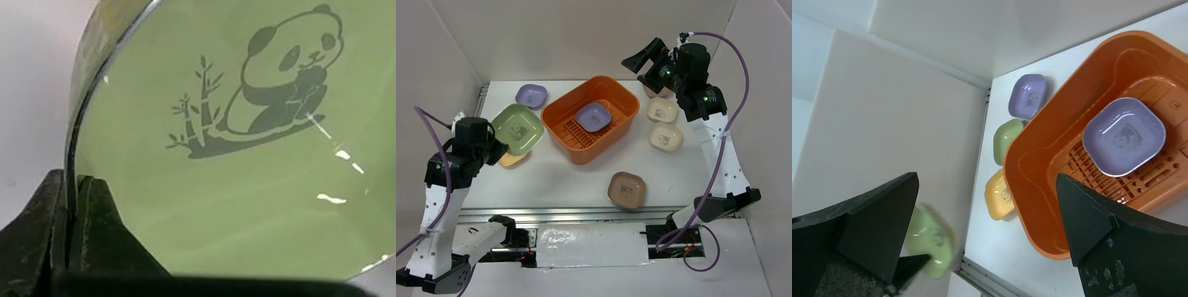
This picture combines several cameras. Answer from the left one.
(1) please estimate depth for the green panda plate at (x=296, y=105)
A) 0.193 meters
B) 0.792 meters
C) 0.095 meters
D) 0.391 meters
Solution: A)
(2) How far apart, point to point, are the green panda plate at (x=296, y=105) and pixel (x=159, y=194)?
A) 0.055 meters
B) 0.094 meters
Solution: A)
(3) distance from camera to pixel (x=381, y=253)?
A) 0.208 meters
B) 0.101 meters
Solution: A)
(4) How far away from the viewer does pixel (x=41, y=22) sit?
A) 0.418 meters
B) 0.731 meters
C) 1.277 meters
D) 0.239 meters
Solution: A)
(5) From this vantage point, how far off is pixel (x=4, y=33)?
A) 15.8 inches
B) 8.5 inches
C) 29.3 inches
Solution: A)
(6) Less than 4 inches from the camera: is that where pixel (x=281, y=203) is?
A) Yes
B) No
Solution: B)
